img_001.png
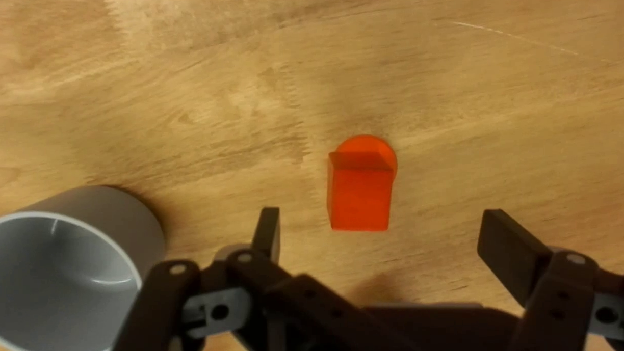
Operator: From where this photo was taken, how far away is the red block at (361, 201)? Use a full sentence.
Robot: The estimated depth of the red block at (361, 201) from the camera is 17.9 centimetres.
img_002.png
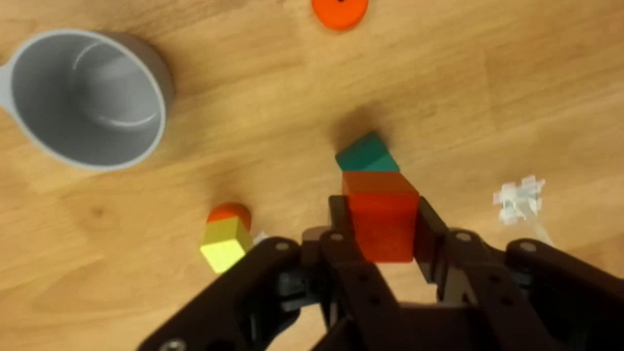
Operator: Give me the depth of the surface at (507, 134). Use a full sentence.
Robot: The distance from the camera to the surface at (507, 134) is 32.4 centimetres.
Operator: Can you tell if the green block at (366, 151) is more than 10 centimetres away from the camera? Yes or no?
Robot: Yes
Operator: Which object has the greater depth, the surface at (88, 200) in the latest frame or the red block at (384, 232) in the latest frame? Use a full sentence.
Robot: When the surface at (88, 200) in the latest frame and the red block at (384, 232) in the latest frame are compared by camera distance, the farther is the surface at (88, 200) in the latest frame.
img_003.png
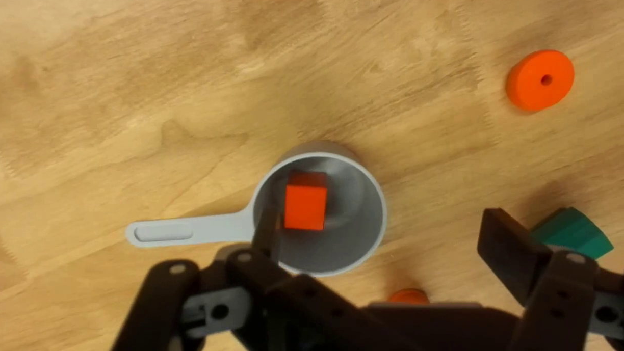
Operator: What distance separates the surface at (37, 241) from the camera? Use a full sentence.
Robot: The camera sees the surface at (37, 241) at a depth of 31.3 centimetres.
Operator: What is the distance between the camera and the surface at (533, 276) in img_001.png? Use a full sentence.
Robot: Measured from the camera, the surface at (533, 276) in img_001.png is 12.4 centimetres away.
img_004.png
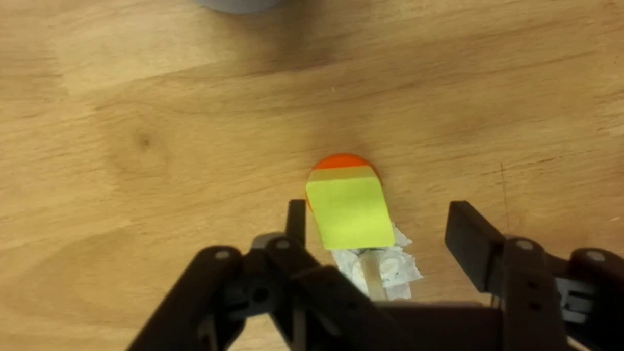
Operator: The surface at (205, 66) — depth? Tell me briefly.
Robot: The surface at (205, 66) sits 19.3 centimetres from the camera.
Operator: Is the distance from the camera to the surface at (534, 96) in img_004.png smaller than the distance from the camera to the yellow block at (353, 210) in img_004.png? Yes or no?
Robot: No
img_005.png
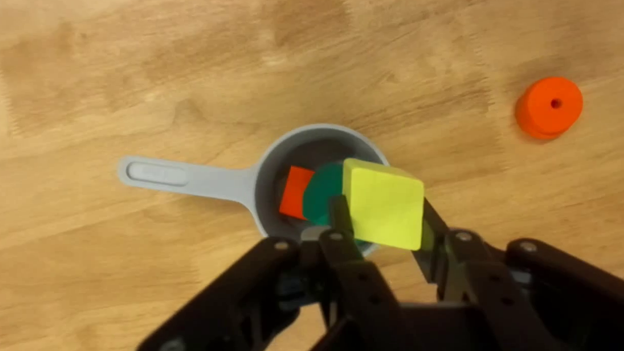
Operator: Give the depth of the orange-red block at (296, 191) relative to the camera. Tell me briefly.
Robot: The orange-red block at (296, 191) sits 24.3 centimetres from the camera.
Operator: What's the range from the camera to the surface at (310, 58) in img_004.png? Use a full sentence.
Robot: The scene depth at the surface at (310, 58) in img_004.png is 18.9 centimetres.
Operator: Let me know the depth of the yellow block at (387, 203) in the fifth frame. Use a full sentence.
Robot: The yellow block at (387, 203) in the fifth frame has a depth from the camera of 14.6 centimetres.
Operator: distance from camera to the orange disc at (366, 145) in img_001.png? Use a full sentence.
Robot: Measured from the camera, the orange disc at (366, 145) in img_001.png is 20.7 centimetres away.
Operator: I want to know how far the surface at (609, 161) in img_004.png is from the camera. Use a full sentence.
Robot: The scene depth at the surface at (609, 161) in img_004.png is 18.8 centimetres.
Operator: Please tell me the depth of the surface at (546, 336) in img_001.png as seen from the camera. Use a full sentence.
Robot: Measured from the camera, the surface at (546, 336) in img_001.png is 7.5 centimetres away.
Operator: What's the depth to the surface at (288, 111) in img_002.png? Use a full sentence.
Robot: The estimated depth of the surface at (288, 111) in img_002.png from the camera is 29.5 centimetres.
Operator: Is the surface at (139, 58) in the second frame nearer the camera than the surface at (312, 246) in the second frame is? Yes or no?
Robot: No
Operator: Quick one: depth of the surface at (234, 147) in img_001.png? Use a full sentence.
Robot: The distance from the camera to the surface at (234, 147) in img_001.png is 22.3 centimetres.
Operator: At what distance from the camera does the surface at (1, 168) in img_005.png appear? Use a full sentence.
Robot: Seen from the camera, the surface at (1, 168) in img_005.png lies at a depth of 29.2 centimetres.
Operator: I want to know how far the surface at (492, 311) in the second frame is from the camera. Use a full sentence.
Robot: The surface at (492, 311) in the second frame is at a depth of 8.5 centimetres.
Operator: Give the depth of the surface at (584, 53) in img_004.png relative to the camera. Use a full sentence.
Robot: Seen from the camera, the surface at (584, 53) in img_004.png lies at a depth of 18.0 centimetres.
